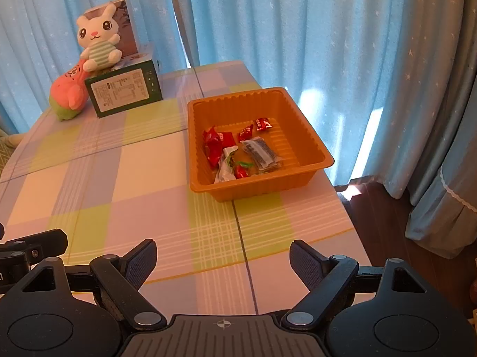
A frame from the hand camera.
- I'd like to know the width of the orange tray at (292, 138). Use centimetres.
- I'd put it at 21.5 centimetres.
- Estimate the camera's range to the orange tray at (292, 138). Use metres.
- The camera is 0.487 metres from the orange tray at (292, 138).
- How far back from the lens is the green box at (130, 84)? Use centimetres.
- Its depth is about 65.2 centimetres.
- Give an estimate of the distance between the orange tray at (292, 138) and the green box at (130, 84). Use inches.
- Close to 18.1 inches.
